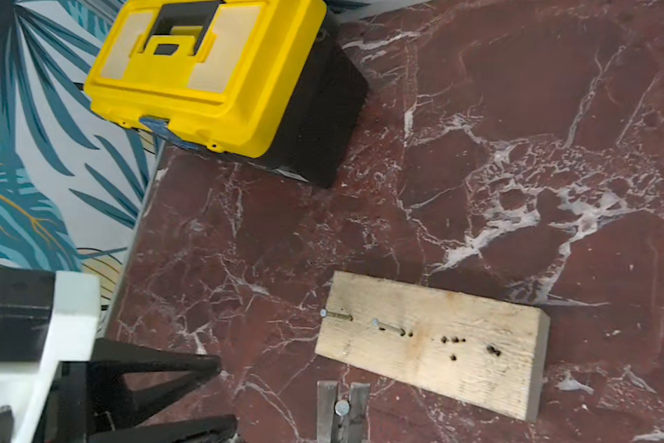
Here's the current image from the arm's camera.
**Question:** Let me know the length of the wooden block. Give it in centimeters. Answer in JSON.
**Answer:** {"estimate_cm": 20.3}

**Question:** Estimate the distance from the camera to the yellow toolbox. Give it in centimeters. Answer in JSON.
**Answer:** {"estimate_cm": 47.1}

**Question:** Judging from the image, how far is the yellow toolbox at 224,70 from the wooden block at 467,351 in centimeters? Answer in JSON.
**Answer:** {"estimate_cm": 33.3}

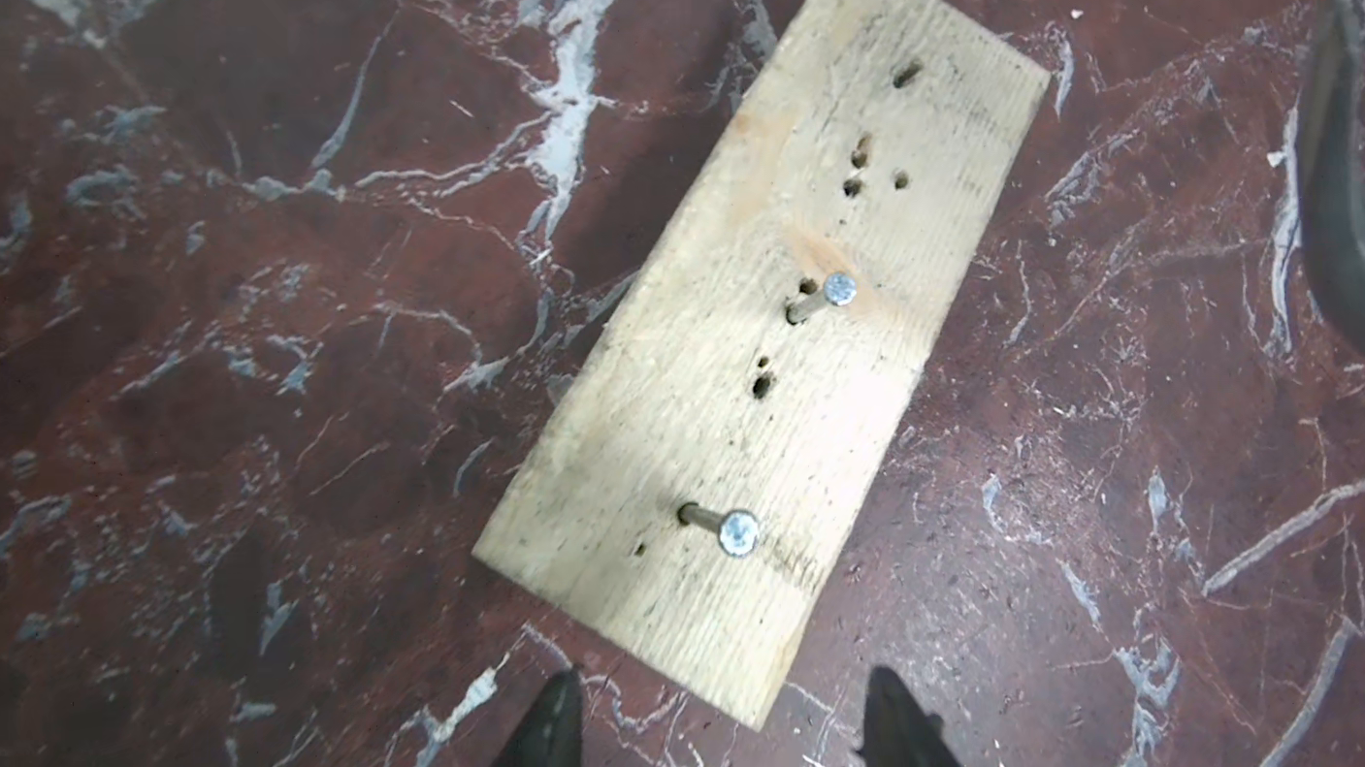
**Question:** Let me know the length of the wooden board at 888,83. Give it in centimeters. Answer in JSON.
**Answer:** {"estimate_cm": 19.9}

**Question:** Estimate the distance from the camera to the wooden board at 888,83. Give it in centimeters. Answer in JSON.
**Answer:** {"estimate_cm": 19.8}

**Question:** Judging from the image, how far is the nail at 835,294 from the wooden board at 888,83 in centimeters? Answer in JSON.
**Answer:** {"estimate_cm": 7.2}

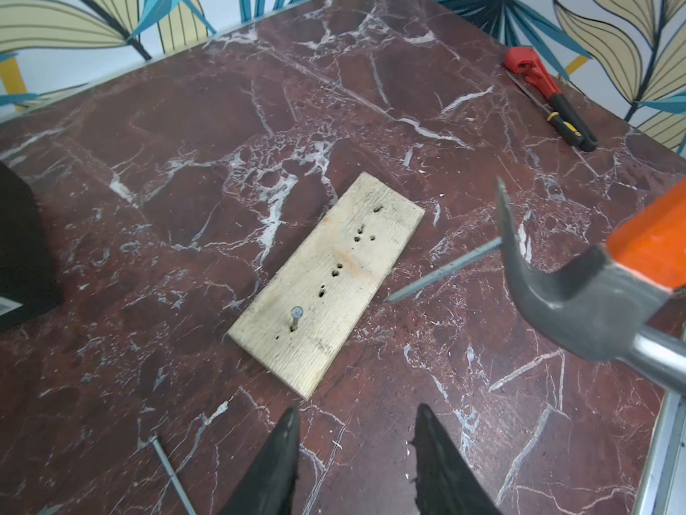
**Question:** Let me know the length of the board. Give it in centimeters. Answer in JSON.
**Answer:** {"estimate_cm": 19.9}

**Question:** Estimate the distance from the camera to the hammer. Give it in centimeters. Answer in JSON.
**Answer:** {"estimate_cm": 11.2}

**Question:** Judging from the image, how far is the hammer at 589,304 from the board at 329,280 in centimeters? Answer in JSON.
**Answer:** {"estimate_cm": 19.0}

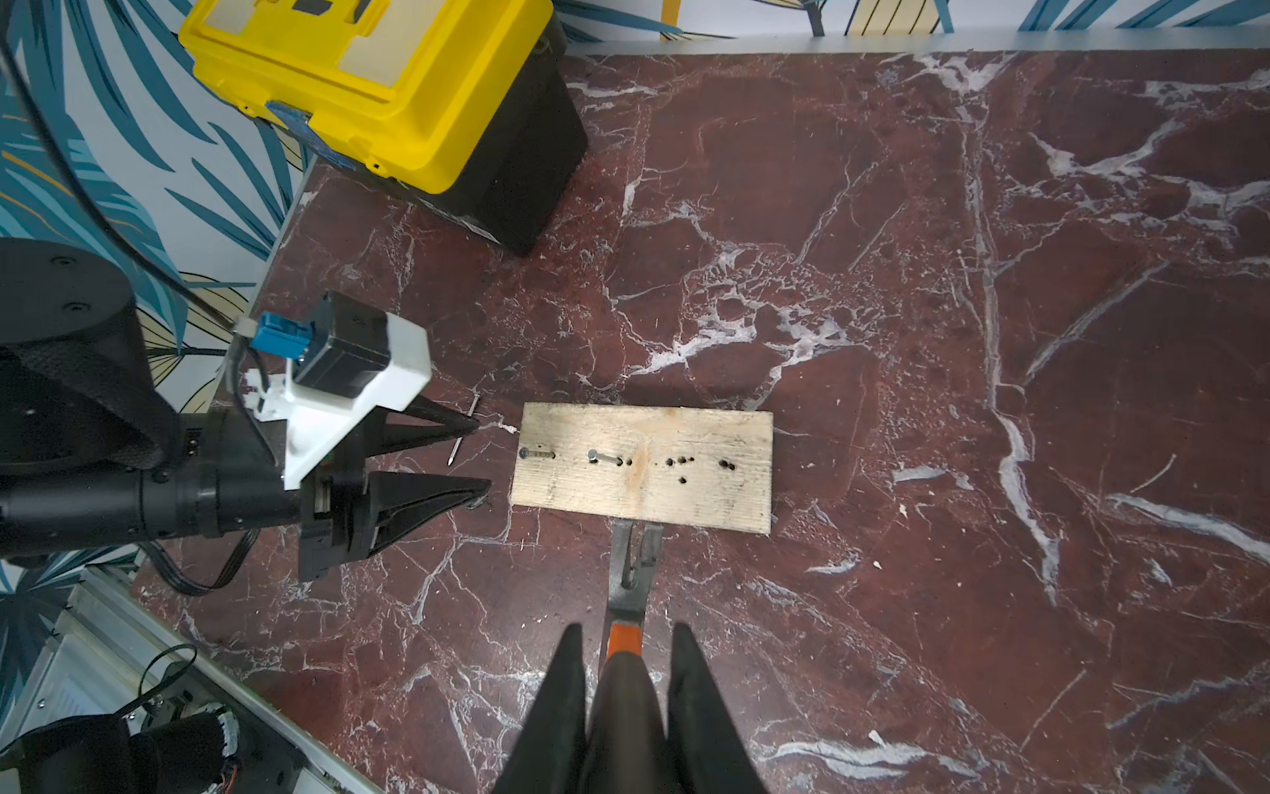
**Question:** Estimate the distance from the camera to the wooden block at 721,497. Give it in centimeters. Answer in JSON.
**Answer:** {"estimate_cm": 31.5}

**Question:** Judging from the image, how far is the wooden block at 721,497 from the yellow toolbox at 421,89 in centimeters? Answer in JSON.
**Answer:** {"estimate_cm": 33.1}

